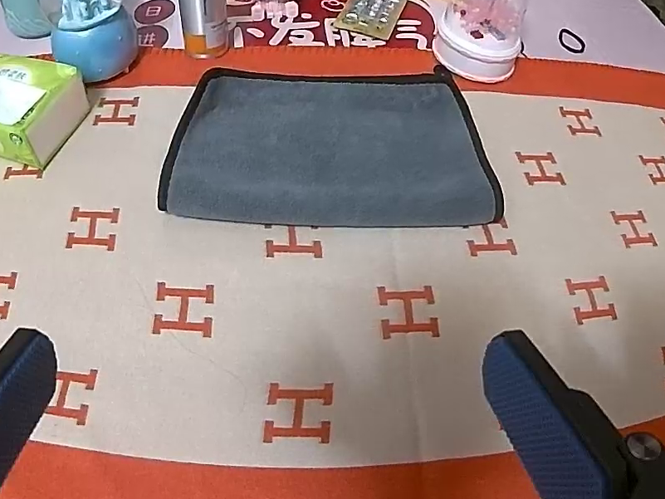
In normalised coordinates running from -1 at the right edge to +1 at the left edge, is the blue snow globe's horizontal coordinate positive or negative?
positive
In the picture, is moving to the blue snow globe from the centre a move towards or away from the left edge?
towards
